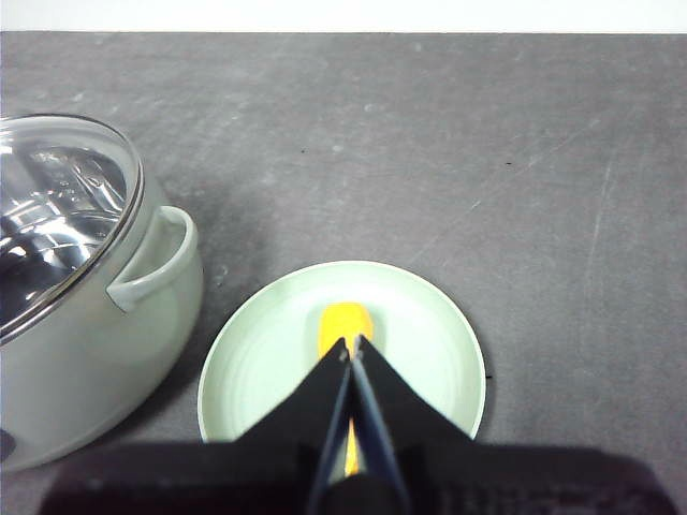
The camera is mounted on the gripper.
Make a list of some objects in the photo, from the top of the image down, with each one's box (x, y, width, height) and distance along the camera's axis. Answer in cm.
1. glass pot lid: [0, 115, 143, 224]; 41.2 cm
2. white pot: [0, 171, 202, 300]; 28.8 cm
3. light green plate: [198, 262, 287, 179]; 37.7 cm
4. yellow object: [318, 301, 56, 175]; 34.6 cm

